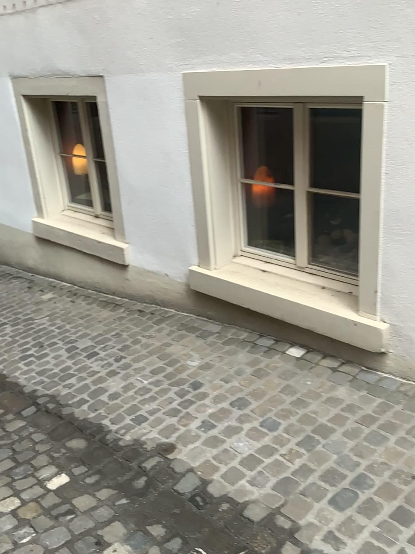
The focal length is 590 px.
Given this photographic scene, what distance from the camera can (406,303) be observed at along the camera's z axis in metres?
2.74

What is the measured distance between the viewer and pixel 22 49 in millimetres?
4637

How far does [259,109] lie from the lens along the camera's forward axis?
11.9ft

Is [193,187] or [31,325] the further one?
[31,325]

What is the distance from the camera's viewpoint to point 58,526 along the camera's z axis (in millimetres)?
2185

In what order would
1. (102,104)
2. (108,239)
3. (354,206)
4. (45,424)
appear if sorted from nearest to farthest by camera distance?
(45,424)
(354,206)
(102,104)
(108,239)

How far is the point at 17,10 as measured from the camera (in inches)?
178

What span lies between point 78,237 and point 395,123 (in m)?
3.05

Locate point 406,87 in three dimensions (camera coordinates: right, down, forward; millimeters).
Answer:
(805, -766, 2411)

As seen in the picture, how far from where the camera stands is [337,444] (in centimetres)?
250

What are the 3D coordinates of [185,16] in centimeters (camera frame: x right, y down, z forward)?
(-12, -142, 319)

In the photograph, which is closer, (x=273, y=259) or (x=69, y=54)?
(x=273, y=259)

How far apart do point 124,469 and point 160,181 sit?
1972mm

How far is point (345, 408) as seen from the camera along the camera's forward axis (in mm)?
2718

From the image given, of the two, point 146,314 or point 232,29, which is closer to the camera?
point 232,29

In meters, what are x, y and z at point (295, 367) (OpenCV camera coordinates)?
(0.46, 0.47, 3.11)

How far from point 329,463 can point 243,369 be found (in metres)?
0.85

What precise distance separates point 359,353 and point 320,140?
127 cm

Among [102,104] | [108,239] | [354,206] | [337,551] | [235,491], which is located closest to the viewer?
[337,551]

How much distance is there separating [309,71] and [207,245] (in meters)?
1.29

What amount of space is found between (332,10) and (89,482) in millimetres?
2246

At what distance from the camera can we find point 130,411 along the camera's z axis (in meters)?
2.93

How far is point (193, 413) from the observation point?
2828mm
